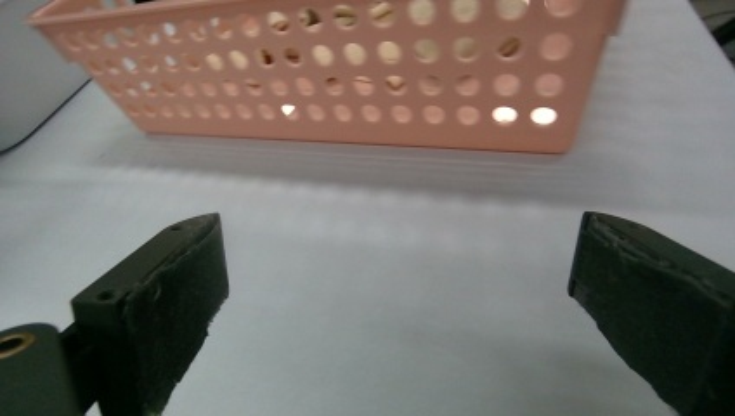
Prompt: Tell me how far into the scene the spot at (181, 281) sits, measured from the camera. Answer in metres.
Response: It's 0.072m away.

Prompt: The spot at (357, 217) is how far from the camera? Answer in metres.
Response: I'd say 0.169m.

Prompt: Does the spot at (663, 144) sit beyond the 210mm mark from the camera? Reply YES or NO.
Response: NO.

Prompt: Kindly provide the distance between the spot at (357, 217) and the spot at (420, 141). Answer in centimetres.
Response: ~5.0cm

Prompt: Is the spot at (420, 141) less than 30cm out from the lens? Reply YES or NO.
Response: YES.

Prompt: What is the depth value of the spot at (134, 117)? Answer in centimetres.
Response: The depth is 24.4cm.

